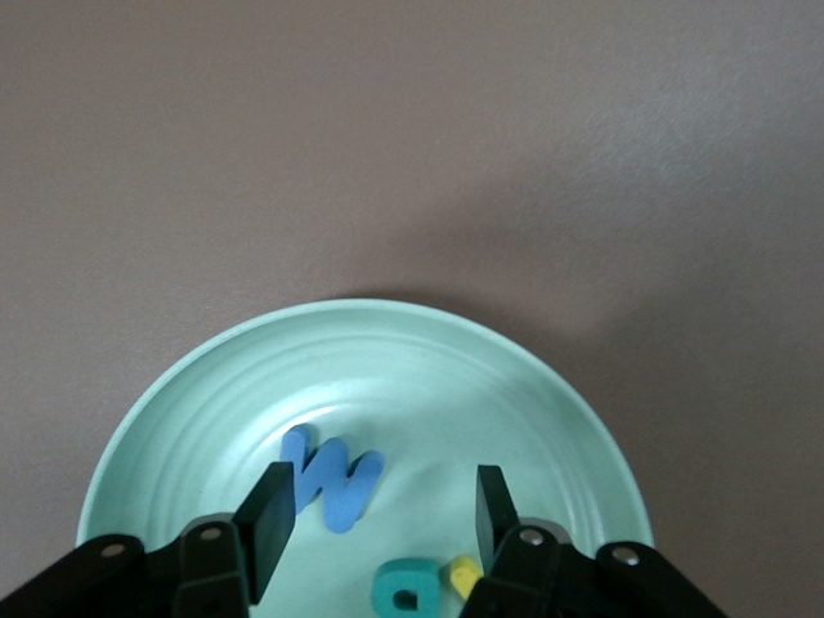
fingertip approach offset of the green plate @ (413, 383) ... 2.7 cm
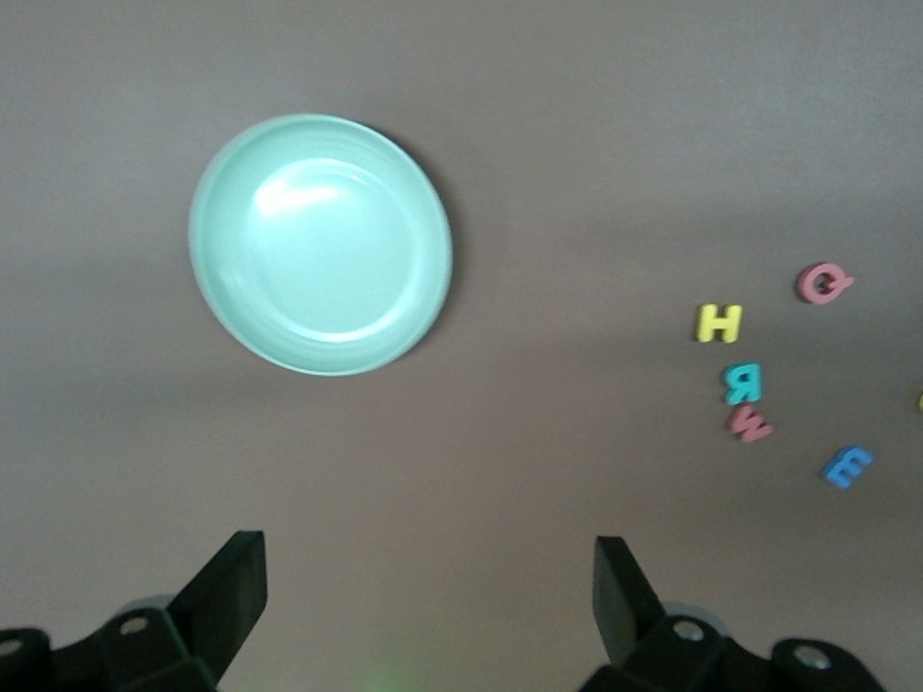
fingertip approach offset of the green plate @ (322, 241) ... 29.6 cm
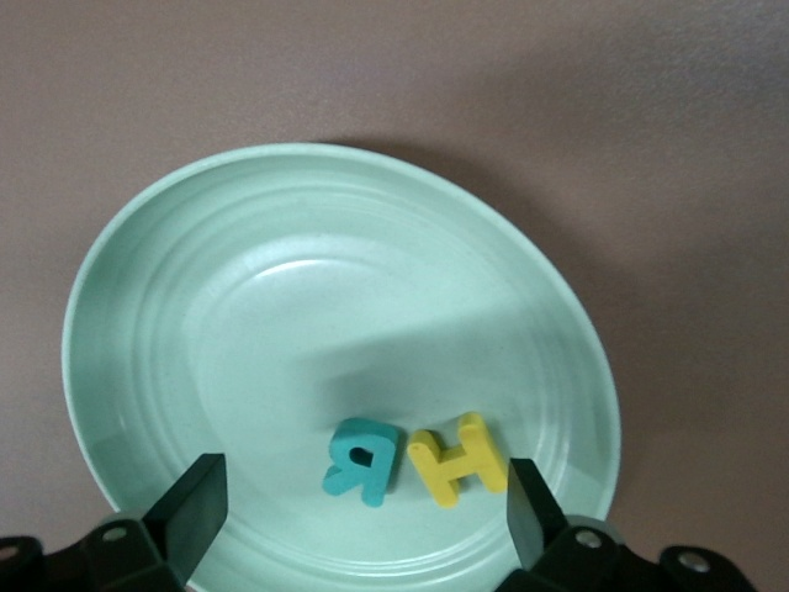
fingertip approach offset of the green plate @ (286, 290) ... 1.8 cm
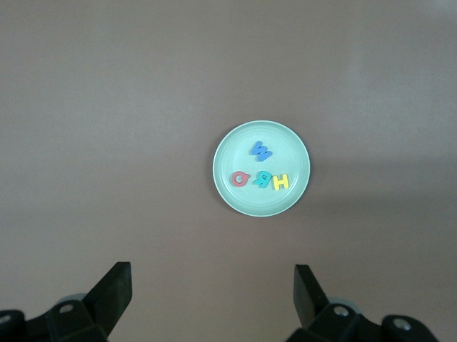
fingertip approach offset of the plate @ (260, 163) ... 42.9 cm
